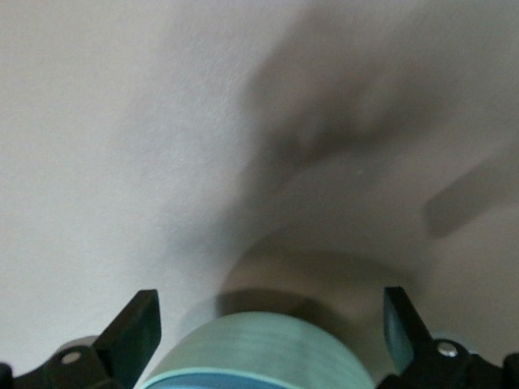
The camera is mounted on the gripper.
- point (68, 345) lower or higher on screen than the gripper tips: lower
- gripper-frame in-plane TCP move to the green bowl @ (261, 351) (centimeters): left: 0.6, down: 3.3
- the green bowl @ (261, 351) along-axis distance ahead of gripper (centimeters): 0.8
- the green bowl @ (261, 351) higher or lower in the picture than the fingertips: lower
